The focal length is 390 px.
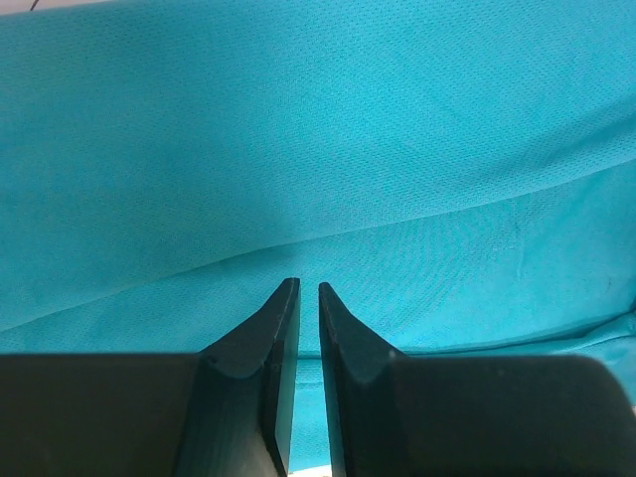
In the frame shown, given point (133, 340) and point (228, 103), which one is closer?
point (228, 103)

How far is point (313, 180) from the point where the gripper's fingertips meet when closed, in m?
0.04

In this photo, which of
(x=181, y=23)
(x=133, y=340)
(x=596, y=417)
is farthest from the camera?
(x=133, y=340)

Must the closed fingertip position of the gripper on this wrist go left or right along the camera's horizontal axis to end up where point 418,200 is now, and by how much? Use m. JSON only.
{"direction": "right", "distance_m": 0.047}

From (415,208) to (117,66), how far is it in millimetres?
122

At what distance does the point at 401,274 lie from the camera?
7.33 inches

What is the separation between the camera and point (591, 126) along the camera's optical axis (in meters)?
0.17

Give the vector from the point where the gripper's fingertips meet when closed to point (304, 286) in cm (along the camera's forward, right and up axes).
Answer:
(3.0, -0.1, -0.2)

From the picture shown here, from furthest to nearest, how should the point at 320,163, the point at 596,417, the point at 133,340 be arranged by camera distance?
the point at 133,340 > the point at 320,163 > the point at 596,417

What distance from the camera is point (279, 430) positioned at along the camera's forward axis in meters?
0.09

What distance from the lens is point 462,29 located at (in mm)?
140

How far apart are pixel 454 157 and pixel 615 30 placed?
0.247 feet

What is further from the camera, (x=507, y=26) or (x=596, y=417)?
(x=507, y=26)

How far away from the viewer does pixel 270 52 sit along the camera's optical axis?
5.20 inches

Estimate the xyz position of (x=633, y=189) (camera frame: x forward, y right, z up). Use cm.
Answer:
(18.8, 15.8, 2.6)

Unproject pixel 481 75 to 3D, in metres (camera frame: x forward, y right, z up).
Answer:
(0.148, 0.066, 0.064)

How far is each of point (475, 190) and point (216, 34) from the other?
4.66 inches

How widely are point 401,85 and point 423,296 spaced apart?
101mm

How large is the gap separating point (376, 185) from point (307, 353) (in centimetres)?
9.3

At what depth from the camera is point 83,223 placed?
5.81 inches

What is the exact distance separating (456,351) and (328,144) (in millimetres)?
140

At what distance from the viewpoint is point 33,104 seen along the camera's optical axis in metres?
0.13

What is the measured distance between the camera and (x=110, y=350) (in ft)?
0.58

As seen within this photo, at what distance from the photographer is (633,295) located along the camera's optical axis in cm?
22.2

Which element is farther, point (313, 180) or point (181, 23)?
point (313, 180)

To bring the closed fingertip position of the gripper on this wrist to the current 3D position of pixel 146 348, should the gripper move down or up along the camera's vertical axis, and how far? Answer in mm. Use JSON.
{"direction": "down", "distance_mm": 31}

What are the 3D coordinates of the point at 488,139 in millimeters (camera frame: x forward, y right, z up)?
(160, 74, 42)
